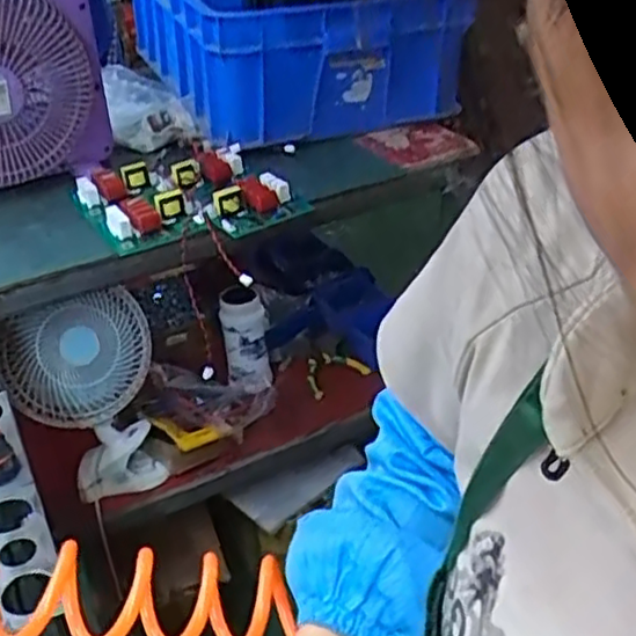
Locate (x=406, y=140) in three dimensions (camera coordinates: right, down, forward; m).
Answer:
(0.131, -0.264, 1.145)

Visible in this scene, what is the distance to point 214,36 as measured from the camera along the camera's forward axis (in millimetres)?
1038

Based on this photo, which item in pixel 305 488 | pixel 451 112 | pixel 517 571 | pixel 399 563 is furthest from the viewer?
pixel 305 488

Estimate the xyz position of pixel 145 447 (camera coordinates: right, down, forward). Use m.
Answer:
(-0.255, 0.192, 1.115)

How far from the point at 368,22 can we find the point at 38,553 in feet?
2.738

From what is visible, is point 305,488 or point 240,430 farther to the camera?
point 305,488

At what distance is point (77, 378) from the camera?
1009 mm

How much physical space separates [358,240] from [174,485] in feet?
1.931

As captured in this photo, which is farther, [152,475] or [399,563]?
[152,475]

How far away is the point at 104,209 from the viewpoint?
95.7cm

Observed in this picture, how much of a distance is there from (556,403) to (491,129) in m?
0.984

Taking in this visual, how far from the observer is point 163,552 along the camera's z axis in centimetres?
116.7

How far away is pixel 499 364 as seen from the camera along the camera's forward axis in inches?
11.29

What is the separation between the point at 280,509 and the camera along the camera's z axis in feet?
4.293

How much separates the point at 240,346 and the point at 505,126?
0.533 meters

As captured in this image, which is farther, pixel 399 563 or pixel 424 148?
pixel 424 148

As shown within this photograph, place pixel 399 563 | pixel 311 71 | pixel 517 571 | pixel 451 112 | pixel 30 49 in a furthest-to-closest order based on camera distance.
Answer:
pixel 451 112 → pixel 311 71 → pixel 30 49 → pixel 399 563 → pixel 517 571

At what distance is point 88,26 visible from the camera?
1.028m

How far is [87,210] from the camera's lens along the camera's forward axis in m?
0.982

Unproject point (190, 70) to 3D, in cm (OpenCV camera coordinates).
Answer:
(-20.1, -39.1, 119.1)

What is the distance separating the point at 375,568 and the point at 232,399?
779 mm

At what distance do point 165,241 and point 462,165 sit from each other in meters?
0.460

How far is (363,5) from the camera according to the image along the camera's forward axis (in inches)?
42.29
